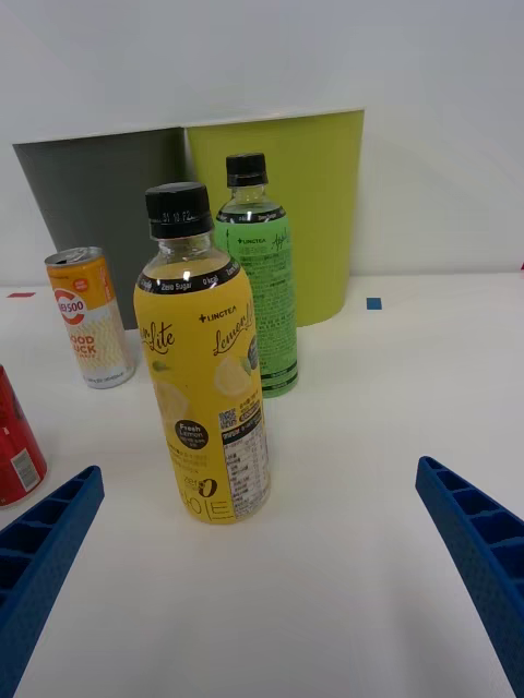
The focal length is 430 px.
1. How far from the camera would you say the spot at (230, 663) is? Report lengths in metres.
0.210
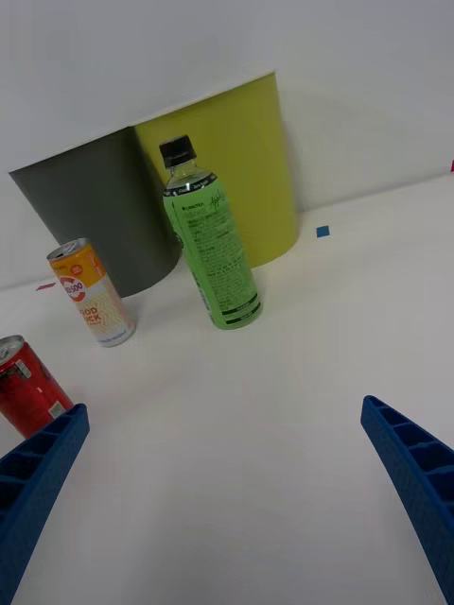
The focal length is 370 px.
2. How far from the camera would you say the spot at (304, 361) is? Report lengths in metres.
0.346
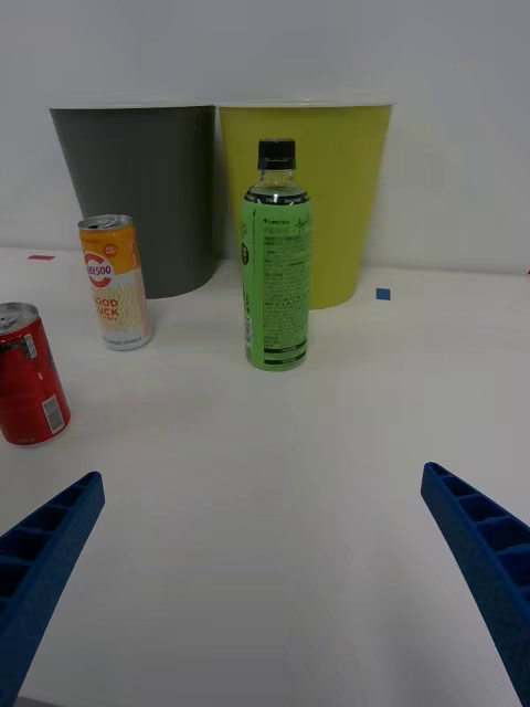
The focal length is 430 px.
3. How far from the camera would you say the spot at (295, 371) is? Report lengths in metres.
0.433
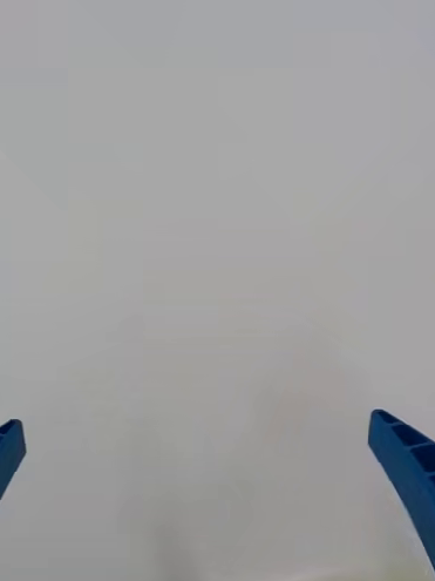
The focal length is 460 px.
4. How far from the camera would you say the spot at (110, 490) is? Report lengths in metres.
0.238
